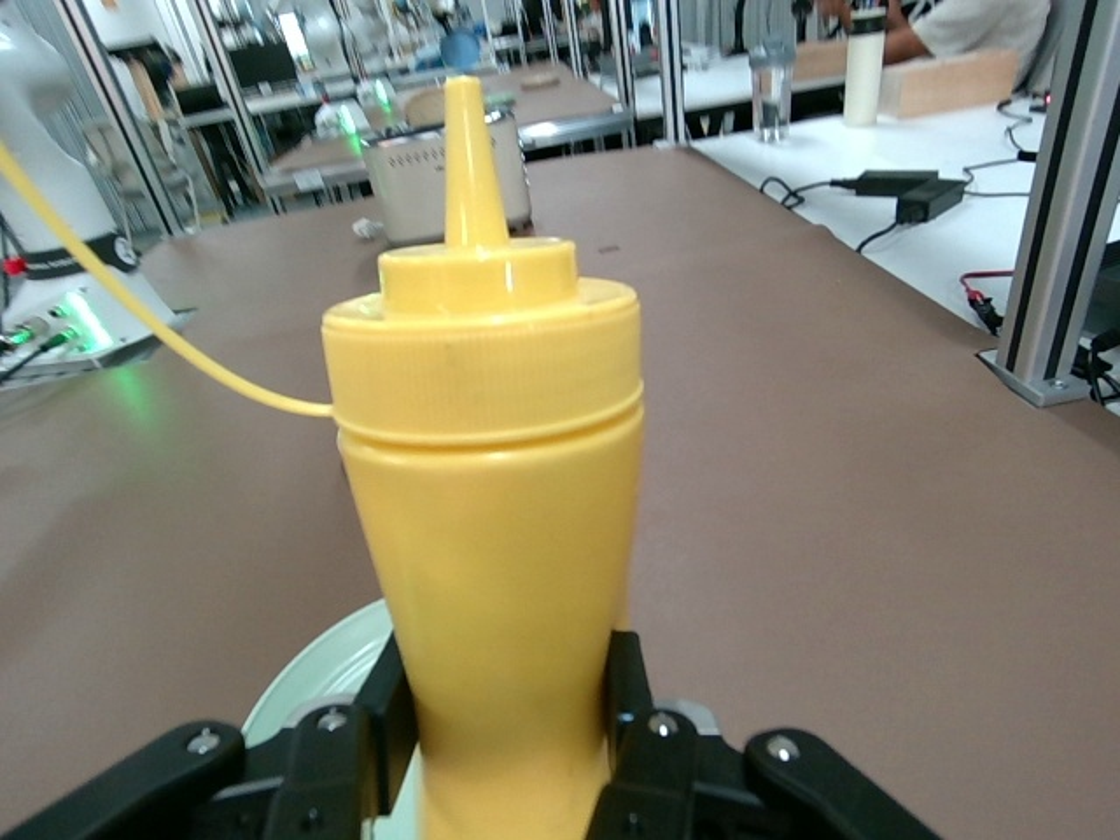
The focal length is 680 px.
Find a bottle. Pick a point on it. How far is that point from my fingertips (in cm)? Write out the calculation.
Where the fingertips would meet: pixel (519, 669), depth: about 16.4 cm
Bottle: pixel (487, 375), depth: about 9.4 cm
Forward = object depth - fingertip depth = 9.4 - 16.4 = -7.0 cm
Right of the fingertips: about 0.0 cm
Down from the fingertips: about -6.6 cm
Straight-line distance = sqrt(forward^2 + right^2 + down^2) = sqrt((-7.0)^2 + 0.0^2 + (-6.6)^2) = 9.6 cm
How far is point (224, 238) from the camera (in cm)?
143.1
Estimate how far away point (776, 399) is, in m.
0.577
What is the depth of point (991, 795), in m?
0.288
